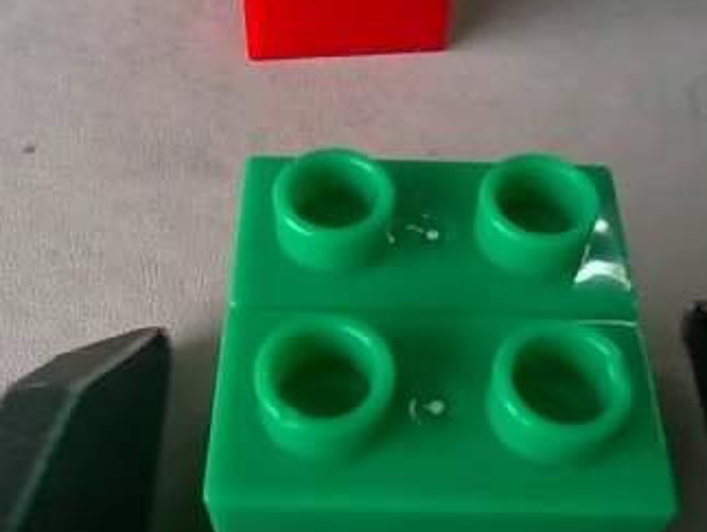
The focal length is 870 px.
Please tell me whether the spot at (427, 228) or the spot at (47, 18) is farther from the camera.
spot at (47, 18)

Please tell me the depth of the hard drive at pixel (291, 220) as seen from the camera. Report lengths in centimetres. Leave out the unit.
Not in view

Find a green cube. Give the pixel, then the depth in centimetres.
(427, 414), 6.9 cm

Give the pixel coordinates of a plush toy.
No plush toy in this image

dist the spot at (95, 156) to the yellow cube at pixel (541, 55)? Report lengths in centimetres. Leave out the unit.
Can't see any yellow cube

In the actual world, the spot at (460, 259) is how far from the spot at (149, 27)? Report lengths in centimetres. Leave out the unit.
8.2

